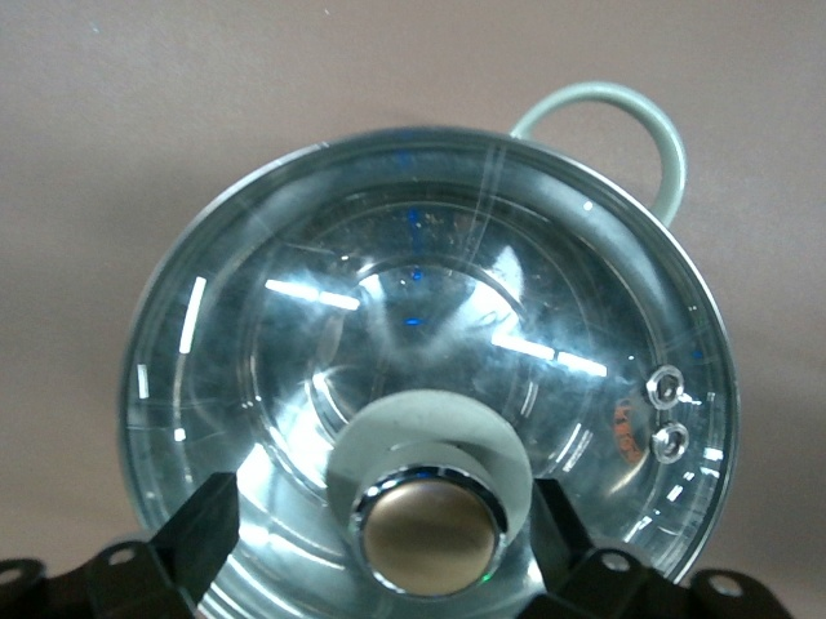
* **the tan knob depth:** 5 inches
